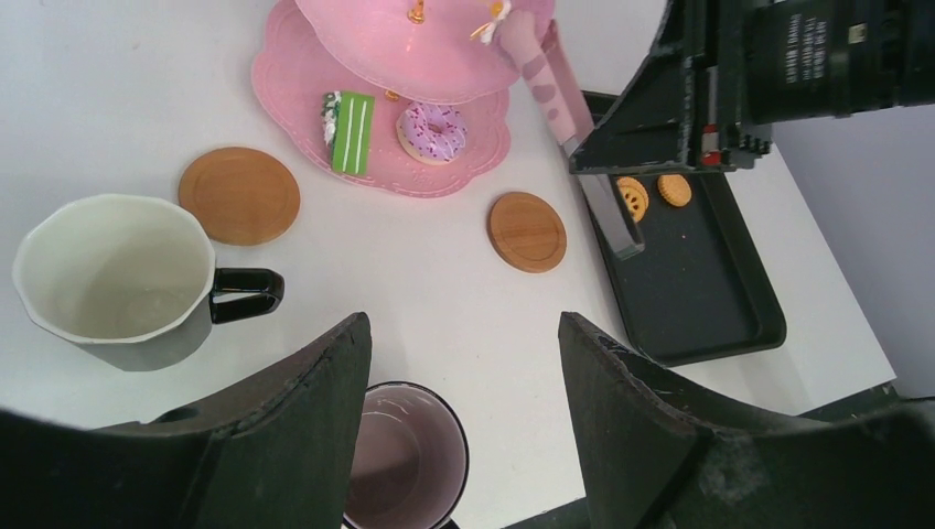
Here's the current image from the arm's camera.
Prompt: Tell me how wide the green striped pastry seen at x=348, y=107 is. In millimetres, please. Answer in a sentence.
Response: To grasp the green striped pastry seen at x=348, y=107, the gripper must open about 38 millimetres.

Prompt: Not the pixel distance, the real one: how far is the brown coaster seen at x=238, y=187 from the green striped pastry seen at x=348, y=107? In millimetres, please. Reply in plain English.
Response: Straight-line distance, the brown coaster seen at x=238, y=187 to the green striped pastry seen at x=348, y=107: 114 millimetres.

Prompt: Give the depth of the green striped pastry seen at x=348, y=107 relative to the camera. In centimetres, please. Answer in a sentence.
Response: The green striped pastry seen at x=348, y=107 sits 40.7 centimetres from the camera.

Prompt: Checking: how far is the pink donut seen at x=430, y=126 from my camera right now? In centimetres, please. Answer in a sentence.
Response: The distance between the lens and the pink donut seen at x=430, y=126 is 46.0 centimetres.

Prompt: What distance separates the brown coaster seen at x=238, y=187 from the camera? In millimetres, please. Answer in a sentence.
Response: Looking through the camera, the brown coaster seen at x=238, y=187 is about 386 millimetres away.

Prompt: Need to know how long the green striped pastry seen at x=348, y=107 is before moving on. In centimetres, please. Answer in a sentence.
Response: The physical length of the green striped pastry seen at x=348, y=107 comes to roughly 6.8 centimetres.

